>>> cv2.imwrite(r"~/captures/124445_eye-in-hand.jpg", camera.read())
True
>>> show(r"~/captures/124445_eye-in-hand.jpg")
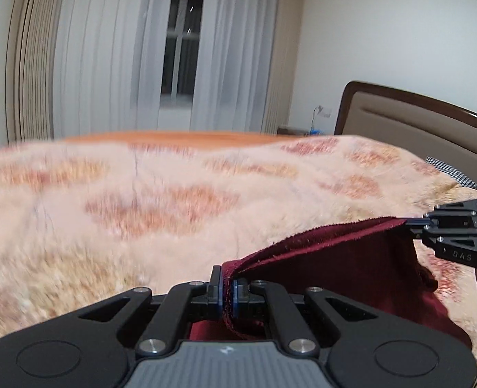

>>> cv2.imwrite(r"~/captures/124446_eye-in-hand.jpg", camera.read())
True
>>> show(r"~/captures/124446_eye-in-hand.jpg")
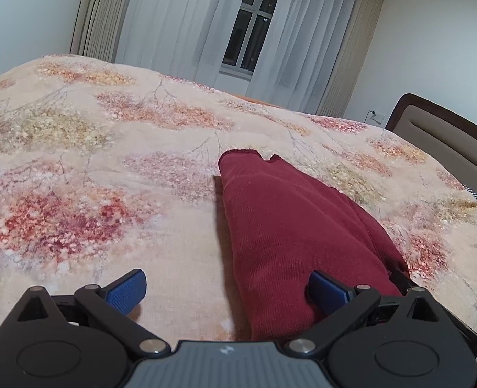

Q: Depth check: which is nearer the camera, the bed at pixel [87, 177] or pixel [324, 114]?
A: the bed at pixel [87, 177]
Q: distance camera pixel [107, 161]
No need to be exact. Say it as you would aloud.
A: twenty-nine centimetres
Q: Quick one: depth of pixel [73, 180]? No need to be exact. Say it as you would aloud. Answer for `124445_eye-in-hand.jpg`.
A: forty-five centimetres
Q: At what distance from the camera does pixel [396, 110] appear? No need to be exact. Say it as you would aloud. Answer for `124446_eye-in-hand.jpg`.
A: one hundred eighty-five centimetres
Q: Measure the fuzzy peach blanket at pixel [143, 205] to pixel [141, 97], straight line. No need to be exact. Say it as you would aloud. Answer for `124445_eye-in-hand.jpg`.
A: two hundred twenty-six centimetres
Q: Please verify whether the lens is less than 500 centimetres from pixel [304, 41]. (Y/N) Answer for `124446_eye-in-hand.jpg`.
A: Y
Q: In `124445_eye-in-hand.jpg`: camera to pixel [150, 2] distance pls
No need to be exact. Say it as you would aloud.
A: one hundred ninety-two centimetres
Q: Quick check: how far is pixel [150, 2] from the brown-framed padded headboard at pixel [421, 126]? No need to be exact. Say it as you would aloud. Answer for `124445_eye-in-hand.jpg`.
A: two hundred sixty-two centimetres
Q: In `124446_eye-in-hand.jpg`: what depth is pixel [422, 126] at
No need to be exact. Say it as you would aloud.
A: one hundred fifty-four centimetres
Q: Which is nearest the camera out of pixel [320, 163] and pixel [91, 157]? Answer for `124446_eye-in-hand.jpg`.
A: pixel [91, 157]
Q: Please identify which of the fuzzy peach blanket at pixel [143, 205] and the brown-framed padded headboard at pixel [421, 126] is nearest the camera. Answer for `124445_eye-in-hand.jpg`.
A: the fuzzy peach blanket
